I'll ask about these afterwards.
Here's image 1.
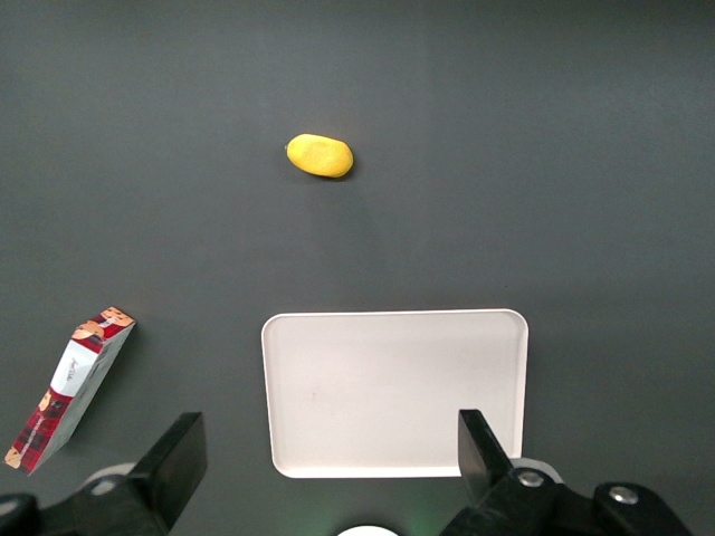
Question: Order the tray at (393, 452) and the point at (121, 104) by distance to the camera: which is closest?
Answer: the point at (121, 104)

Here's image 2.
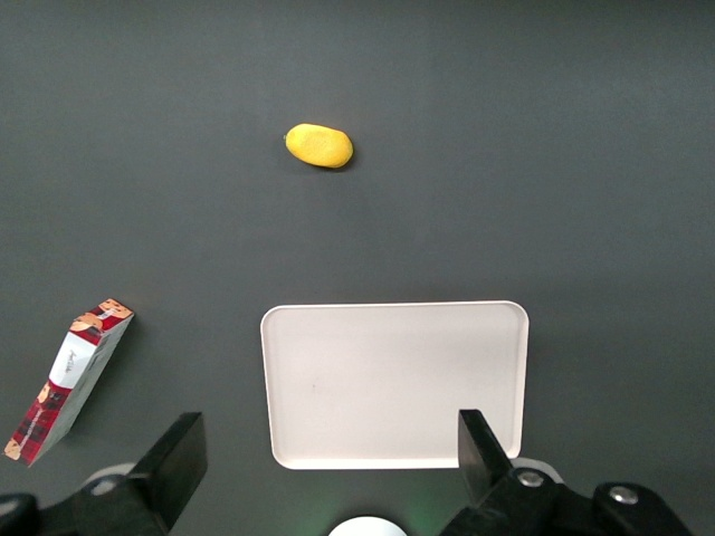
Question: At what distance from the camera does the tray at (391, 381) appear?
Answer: 25.0 inches

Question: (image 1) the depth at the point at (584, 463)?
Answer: 25.8 inches

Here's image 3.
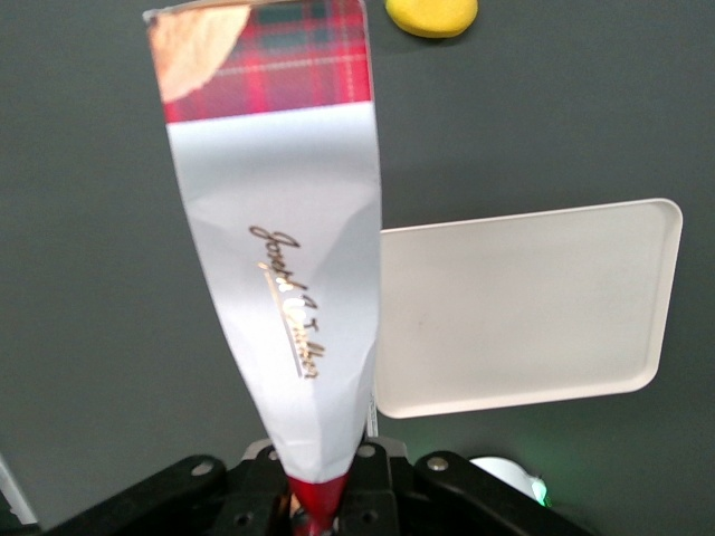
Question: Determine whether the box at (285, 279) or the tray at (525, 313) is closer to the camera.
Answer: the box

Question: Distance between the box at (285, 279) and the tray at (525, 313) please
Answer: 20.5 inches

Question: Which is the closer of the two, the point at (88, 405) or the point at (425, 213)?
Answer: the point at (425, 213)

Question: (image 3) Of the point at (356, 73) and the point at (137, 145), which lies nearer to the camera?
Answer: the point at (356, 73)

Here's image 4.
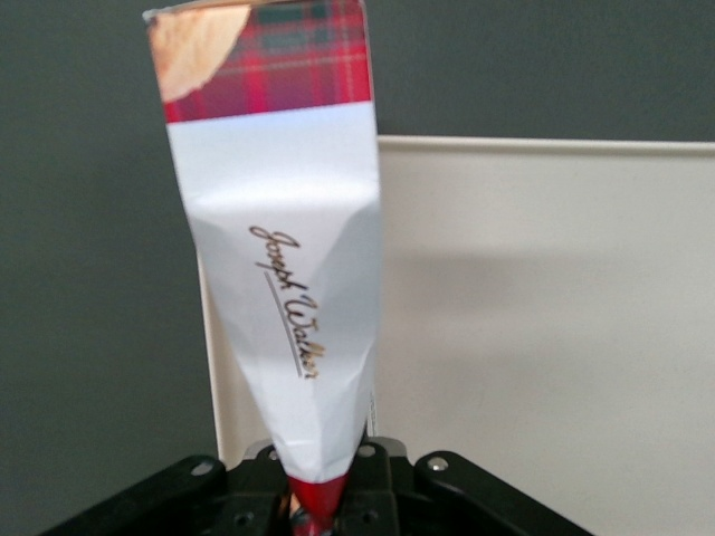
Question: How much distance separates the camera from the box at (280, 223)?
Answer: 3.2 inches

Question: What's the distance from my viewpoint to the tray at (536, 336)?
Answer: 9.1 inches

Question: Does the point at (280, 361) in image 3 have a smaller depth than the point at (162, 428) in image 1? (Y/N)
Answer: Y

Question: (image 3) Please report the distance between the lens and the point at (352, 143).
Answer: 3.1 inches

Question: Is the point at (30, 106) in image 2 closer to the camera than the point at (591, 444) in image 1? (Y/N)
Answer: Y

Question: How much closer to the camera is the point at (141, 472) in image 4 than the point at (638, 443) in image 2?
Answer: 15.9 inches

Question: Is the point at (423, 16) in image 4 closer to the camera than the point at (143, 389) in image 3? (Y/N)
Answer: Y

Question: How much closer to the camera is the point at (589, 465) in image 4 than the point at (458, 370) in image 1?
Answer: 14.6 inches

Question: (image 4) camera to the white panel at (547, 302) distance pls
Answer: 8.9 inches

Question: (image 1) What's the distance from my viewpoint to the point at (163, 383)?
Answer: 25.4 inches

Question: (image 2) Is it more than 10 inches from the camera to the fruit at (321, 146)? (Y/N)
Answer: Y

